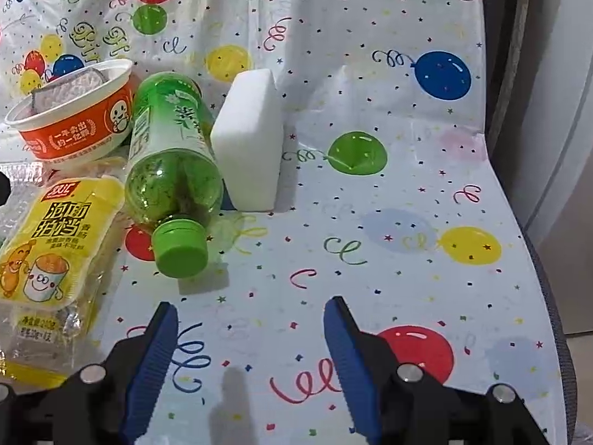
In this gripper camera view, is the green bottle too wide to fit between fingers that open to 0.1 metres?
(A) No
(B) Yes
A
Going from the white sponge block located at x=248, y=128 to the green bottle located at x=174, y=180, what are the camera-frame left/right, up/down and forward/back distances?
(A) 0.046 metres left; 0.032 metres up; 0.004 metres forward
(B) 0.046 metres right; 0.032 metres down; 0.004 metres forward
(C) 0.046 metres left; 0.032 metres down; 0.004 metres forward
(D) 0.046 metres right; 0.032 metres up; 0.004 metres forward
C
